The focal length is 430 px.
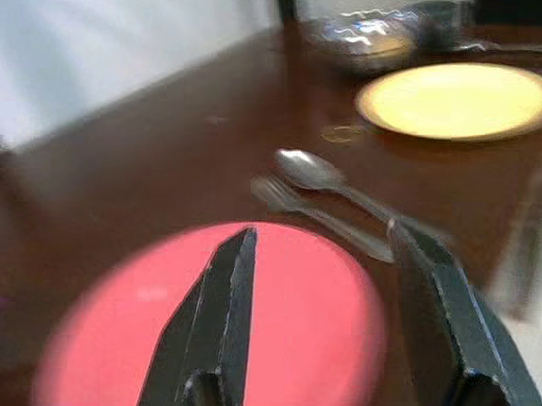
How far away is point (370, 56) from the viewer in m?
0.630

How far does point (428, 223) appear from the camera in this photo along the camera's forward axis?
1.169ft

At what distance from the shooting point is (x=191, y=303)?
82mm

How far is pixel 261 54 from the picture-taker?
3.013 ft

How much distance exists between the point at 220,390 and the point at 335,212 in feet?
1.086

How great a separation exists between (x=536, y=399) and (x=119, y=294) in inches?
12.55

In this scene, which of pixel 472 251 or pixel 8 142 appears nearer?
pixel 472 251

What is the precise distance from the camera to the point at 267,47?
957mm

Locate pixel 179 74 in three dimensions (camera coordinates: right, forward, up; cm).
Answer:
(-19.1, 88.3, 26.8)

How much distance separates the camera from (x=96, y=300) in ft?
1.098

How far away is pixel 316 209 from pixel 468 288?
323 millimetres

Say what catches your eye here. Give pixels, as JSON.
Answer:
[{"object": "pink plate", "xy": [262, 352]}]

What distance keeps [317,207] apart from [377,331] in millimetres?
153

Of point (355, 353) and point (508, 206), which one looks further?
point (508, 206)

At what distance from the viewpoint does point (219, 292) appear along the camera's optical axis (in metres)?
0.082

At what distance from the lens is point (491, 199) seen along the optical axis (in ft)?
1.231

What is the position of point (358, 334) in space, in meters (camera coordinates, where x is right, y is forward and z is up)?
(0.056, 0.272, -0.083)

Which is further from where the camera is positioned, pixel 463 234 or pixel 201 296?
pixel 463 234
